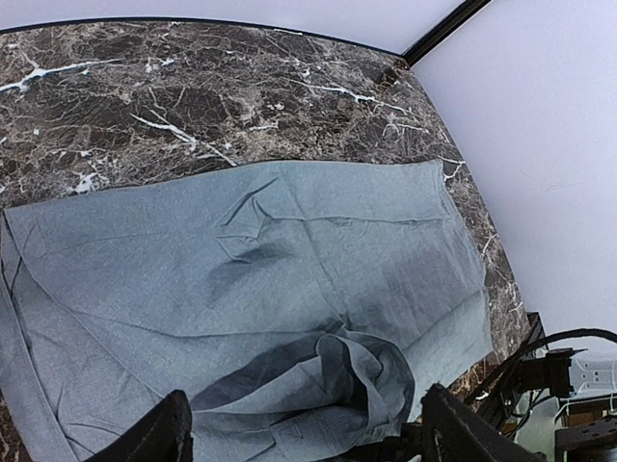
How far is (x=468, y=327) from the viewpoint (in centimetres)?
46.3

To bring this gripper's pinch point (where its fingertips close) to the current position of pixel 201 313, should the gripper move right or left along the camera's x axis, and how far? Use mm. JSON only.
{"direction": "left", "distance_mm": 85}

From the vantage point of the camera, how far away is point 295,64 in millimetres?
472

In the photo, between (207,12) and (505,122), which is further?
(505,122)

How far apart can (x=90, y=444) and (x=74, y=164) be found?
0.810 ft

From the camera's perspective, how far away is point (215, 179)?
0.33m

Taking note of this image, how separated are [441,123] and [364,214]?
0.41 metres

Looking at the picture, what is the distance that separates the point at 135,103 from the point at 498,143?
728mm

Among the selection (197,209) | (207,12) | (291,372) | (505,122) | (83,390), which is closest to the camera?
(83,390)

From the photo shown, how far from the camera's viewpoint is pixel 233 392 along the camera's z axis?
0.25m

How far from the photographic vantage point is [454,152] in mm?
651

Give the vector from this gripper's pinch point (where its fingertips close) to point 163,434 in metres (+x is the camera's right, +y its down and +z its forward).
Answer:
(-0.038, -0.001, -0.022)

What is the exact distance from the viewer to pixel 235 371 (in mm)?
264

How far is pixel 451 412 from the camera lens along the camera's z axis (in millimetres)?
71

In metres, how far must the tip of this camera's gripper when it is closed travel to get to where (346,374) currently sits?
0.21

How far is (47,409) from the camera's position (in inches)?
7.07

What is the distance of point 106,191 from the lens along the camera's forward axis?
0.874 ft

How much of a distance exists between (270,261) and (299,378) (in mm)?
117

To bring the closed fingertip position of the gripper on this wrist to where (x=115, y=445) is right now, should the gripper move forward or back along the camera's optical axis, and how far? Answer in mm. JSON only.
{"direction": "back", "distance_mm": 35}

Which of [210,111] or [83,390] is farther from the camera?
[210,111]

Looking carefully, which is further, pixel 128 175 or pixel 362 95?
pixel 362 95

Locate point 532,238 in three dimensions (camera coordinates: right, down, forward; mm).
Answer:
(534, 14, 631)

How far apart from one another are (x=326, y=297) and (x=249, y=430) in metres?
0.16

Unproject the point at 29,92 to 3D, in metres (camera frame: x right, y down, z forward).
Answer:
(-0.286, -0.147, 0.246)

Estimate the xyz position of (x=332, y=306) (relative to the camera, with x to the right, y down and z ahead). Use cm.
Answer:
(3.4, 7.9, 34.4)

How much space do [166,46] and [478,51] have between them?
681mm

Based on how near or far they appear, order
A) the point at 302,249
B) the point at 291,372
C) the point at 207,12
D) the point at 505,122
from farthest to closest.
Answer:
the point at 505,122
the point at 207,12
the point at 302,249
the point at 291,372
